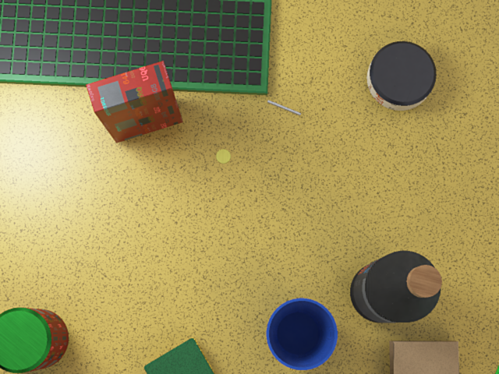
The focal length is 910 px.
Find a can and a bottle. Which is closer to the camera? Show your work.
Can: pixel (401, 75), depth ≈ 115.7 cm
Bottle: pixel (396, 288), depth ≈ 91.9 cm
Comparison: 91.9 < 115.7
Closer to the camera: bottle
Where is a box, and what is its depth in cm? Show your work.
Position in the image: (135, 102)
Edges: (96, 115), (173, 91)
Apparent size = √((173 - 96)² + (115 - 91)²) = 81 px
True size ≈ 9.0 cm
Depth = focal length · true size / apparent size = 910 · 9.0 / 81 = 101.1 cm
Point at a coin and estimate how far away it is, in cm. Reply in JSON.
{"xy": [223, 156], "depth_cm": 117.5}
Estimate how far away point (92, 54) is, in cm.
118.0
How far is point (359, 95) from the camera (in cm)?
118.9
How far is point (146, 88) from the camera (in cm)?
101.3
